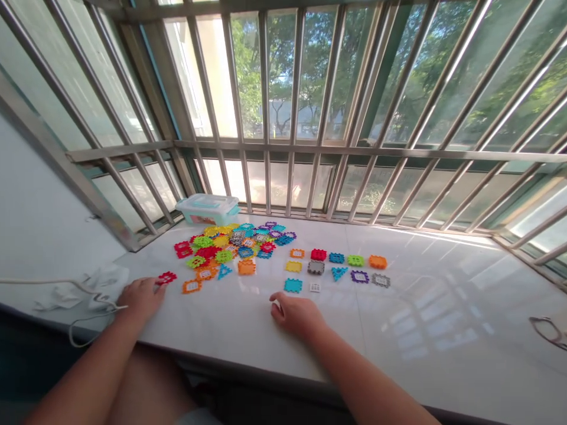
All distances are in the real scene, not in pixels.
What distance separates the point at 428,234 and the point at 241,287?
0.886 metres

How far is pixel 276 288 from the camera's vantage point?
52.5cm

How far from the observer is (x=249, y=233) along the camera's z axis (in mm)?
764

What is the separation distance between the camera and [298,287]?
53.5 cm

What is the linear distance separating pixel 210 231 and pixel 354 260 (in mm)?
588

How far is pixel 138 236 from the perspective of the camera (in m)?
0.727

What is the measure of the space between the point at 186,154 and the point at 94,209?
0.482 metres

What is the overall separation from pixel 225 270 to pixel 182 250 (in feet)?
0.694

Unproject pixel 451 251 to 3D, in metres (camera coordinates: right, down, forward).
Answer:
(0.818, 0.251, 0.897)

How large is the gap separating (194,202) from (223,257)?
38.5 cm

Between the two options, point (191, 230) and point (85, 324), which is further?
point (191, 230)

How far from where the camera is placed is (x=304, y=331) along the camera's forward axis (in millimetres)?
392

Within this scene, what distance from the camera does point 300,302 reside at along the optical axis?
1.406 ft

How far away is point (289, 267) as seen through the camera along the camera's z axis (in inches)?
23.86

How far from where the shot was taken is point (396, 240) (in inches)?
35.99

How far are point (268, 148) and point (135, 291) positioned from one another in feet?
2.349

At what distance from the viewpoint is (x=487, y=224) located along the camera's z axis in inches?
33.82

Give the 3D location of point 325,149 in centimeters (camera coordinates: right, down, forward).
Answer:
(15.0, -30.0, 67.3)

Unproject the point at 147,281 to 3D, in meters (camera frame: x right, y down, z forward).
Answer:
(-0.380, 0.255, 0.501)
